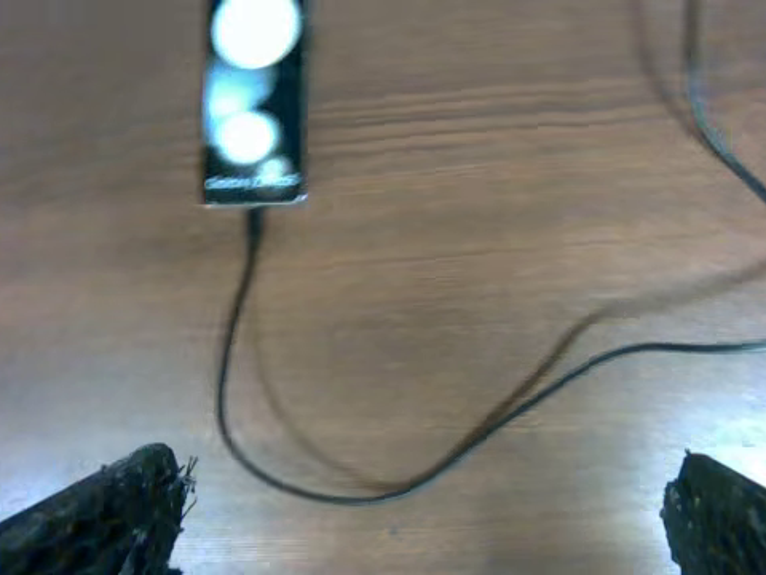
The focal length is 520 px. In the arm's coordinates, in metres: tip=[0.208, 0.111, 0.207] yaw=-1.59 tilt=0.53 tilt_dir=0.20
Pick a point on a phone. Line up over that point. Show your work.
Phone: pixel (256, 103)
Spot straight below the gripper: (479, 377)
Offset right in the picture ≈ -0.146 m
Offset up in the picture ≈ 0.175 m
Picture right, in the arm's axes = (cos(yaw), sin(yaw)) = (cos(-1.59), sin(-1.59)) = (-0.019, -1.000)
Picture up, in the arm's axes = (-sin(yaw), cos(yaw)) = (1.000, -0.019)
Move = offset right · picture right + offset up · picture up = -0.146 · (-0.019, -1.000) + 0.175 · (1.000, -0.019) = (0.178, 0.143) m
Target = tip + move = (0.208, 0.111) + (0.178, 0.143) = (0.386, 0.254) m
Distance to move = √(0.178² + 0.143²) = 0.228 m
Lined up already (within 0.02 m)? 0.228 ≥ 0.02, so no
